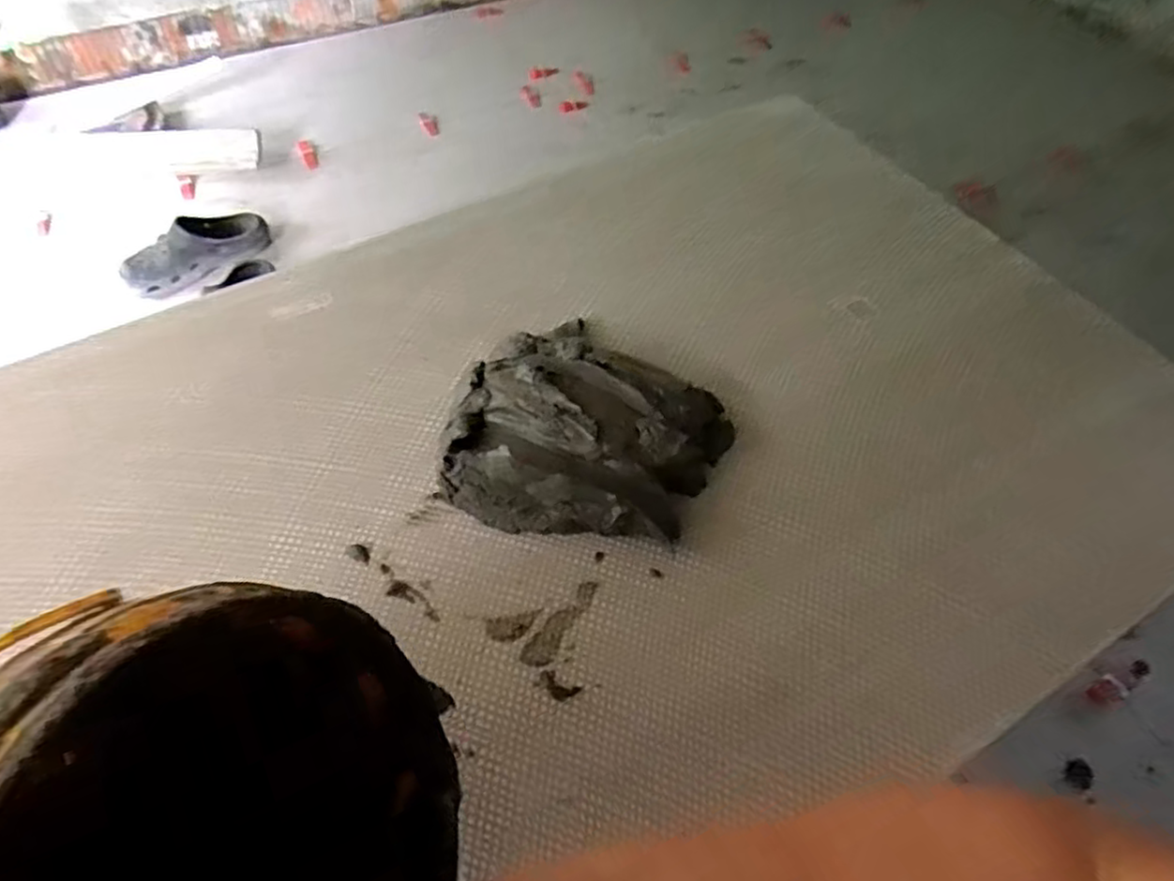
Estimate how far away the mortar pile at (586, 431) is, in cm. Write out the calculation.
Edge pixels: (472, 367), (698, 495)
Physical size ~ 22.8 cm
Size in pixels = sqrt((698 - 472)**2 + (495 - 367)**2) = 260 px
Focal length ~ 690 px
Distance from the camera = focal length * physical size / size in pixels = 690 * 22.8 / 260 = 60.5 cm
